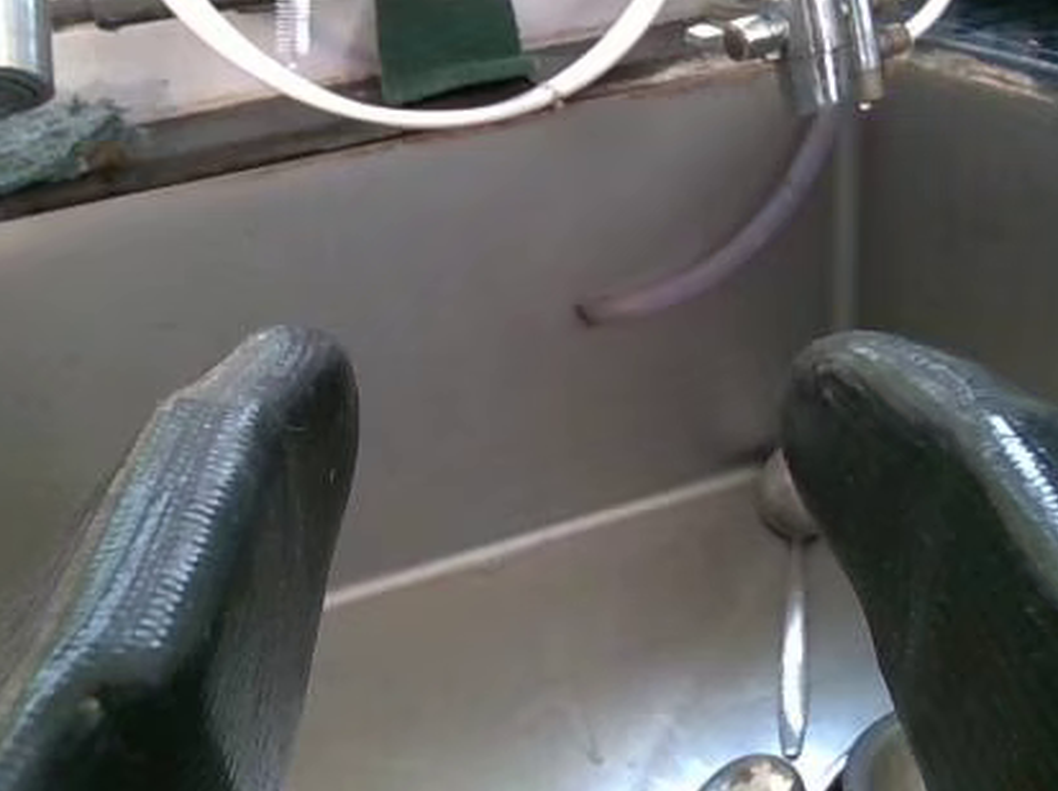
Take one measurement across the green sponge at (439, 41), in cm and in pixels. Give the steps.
Physical span ≈ 5.9 cm
Edge pixels: (381, 47), (518, 35)
Apparent span = √((518 - 381)² + (47 - 35)²) = 138 px
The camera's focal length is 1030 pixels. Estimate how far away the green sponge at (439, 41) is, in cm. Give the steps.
Depth = focal length · physical span / apparent span = 1030 · 5.9 / 138 = 44.0 cm
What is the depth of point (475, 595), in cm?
47.7
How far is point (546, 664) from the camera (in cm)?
44.1
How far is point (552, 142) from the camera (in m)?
0.429
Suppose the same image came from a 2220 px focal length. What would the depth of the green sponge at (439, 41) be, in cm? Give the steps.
Depth = focal length · physical span / apparent span = 2220 · 5.9 / 138 = 94.9 cm
